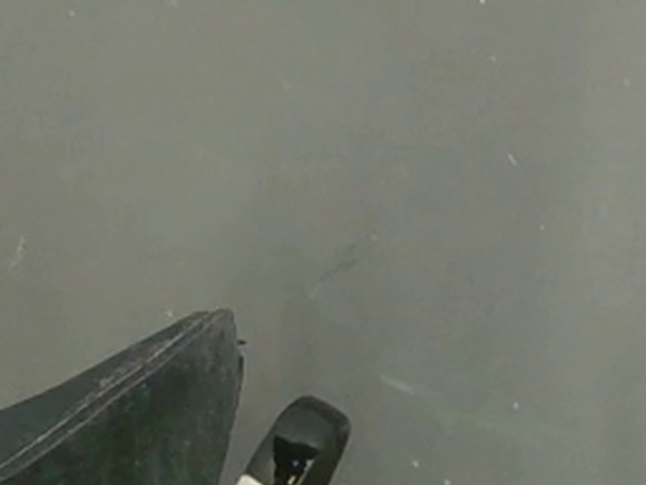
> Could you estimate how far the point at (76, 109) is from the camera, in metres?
0.385 m
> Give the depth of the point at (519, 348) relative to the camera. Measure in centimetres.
33.0 cm
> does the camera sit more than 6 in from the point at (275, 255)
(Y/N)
Y
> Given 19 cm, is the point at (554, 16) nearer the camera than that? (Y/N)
N
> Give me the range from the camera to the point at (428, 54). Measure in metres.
0.371 m
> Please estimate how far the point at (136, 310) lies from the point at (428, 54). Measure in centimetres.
14.0 cm
